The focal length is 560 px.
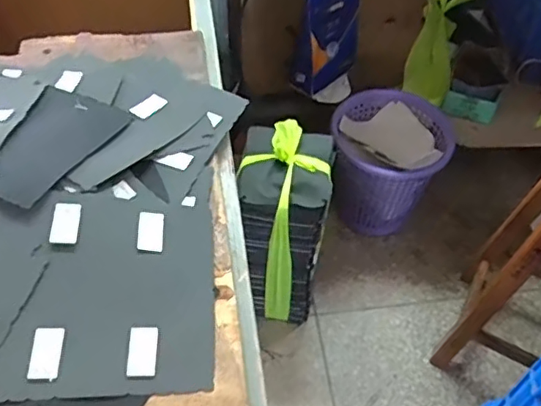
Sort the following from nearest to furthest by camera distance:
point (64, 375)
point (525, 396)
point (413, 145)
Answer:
point (64, 375), point (525, 396), point (413, 145)

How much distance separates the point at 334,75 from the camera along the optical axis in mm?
1443

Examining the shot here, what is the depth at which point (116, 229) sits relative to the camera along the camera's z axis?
0.47m

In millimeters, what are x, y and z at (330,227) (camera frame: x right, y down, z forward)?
(161, 66, 1506)

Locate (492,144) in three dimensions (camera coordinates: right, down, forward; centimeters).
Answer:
(59.1, -15.7, 149.6)

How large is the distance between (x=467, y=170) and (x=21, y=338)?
1.35 metres

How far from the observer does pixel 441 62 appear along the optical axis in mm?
1792

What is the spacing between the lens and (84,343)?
1.378ft

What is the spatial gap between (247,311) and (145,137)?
0.21m

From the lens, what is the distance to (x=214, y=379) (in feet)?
1.37

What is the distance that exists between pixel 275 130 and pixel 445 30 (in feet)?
3.43

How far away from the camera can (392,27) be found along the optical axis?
1707mm

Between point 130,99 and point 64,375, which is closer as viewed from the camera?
point 64,375

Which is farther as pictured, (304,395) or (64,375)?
(304,395)

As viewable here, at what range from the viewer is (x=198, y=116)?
59.7 centimetres

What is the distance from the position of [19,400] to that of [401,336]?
106.1cm

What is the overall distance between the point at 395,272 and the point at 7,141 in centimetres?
109.8

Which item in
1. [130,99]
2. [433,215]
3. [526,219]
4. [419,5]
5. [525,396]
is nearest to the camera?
[130,99]

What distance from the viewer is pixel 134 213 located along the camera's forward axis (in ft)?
1.60

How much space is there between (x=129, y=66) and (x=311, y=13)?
0.79 metres

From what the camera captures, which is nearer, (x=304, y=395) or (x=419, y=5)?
(x=304, y=395)

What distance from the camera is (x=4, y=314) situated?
418 millimetres

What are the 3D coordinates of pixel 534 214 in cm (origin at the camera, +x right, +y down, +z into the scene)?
(55.5, 2.4, 117.7)
